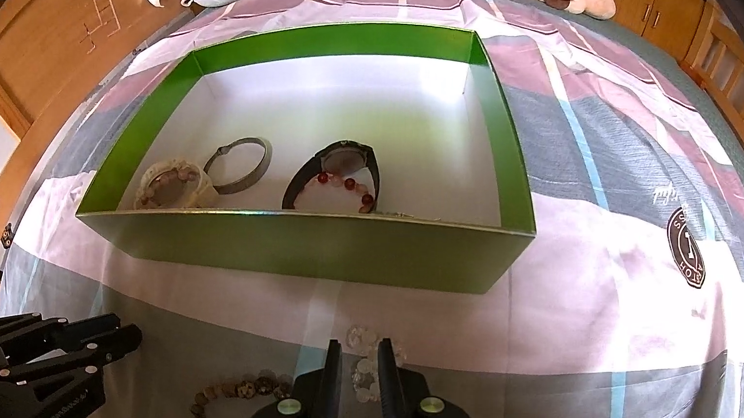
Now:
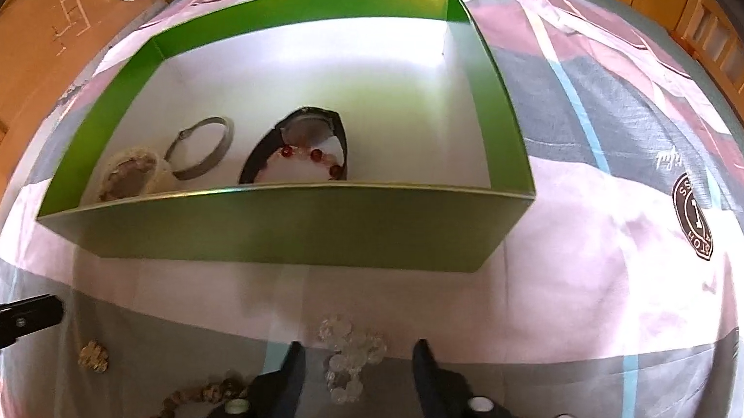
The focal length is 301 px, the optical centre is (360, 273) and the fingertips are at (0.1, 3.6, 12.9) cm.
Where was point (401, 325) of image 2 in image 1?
[419, 337]
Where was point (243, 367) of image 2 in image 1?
[277, 367]
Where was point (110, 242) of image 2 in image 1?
[148, 245]
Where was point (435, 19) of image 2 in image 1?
[458, 61]
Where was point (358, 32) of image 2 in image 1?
[387, 68]
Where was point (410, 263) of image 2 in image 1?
[429, 284]
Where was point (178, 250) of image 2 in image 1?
[217, 259]
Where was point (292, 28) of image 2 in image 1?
[326, 59]
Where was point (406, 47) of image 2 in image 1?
[430, 85]
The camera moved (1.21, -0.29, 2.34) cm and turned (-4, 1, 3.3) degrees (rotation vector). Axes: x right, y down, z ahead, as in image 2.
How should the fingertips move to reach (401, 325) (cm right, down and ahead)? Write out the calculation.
Match in image 1: (419, 337)
Lens distortion: too large to triangulate
Depth ≈ 14.1 cm
Right of the camera = (x - centre x) · depth / focal length = (401 - 360) · 14.1 / 301 = 1.9 cm
Down from the camera = (y - centre y) · depth / focal length = (325 - 273) · 14.1 / 301 = 2.4 cm
From the fingertips = (right, down, depth) - fingertips = (1.9, 2.4, 14.1) - (0.1, 3.6, 12.9) = (1.8, -1.2, 1.2) cm
Would closing now pinch that exact spot? maybe
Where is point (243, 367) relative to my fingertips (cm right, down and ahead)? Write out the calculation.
Match in image 1: (277, 367)
Lens distortion: too large to triangulate
Depth ≈ 14.0 cm
Right of the camera ≈ -6.0 cm
Down from the camera ≈ 4.8 cm
From the fingertips = (right, down, depth) - fingertips = (-6.0, 4.8, 14.0) - (0.1, 3.6, 12.9) = (-6.1, 1.2, 1.1) cm
Would closing now pinch that exact spot? no
